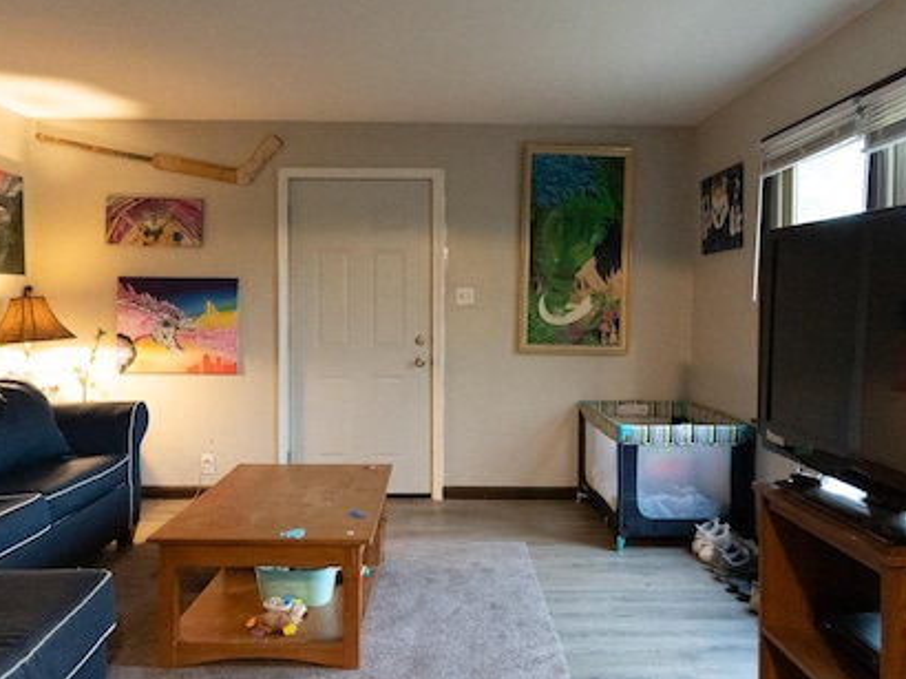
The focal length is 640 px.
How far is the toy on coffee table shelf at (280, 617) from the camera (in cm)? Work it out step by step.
Edge pixels: (246, 619), (304, 619)
Actual span ≈ 19.7 cm
Span in pixels = 304 − 246 = 58 px
Distance from the camera = focal length × actual span ÷ span in pixels = 640 × 19.7 ÷ 58 = 217.4 cm
